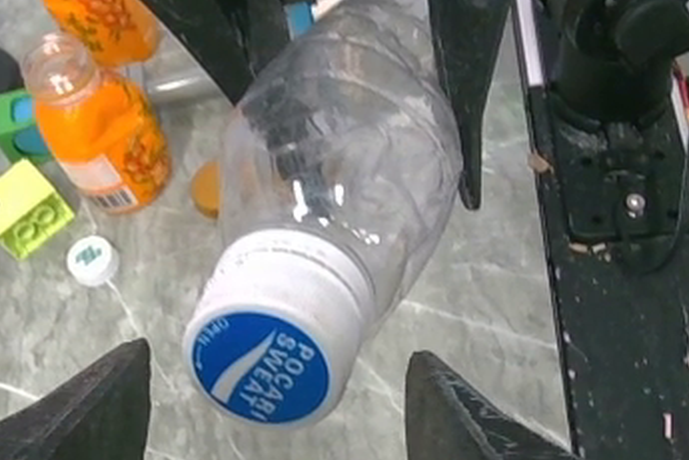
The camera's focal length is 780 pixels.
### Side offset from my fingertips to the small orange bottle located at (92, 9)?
It comes to 14.5 centimetres to the left.

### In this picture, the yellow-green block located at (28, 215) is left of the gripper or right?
It's left for the yellow-green block located at (28, 215).

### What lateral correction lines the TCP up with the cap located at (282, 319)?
0.2 centimetres to the right, roughly.

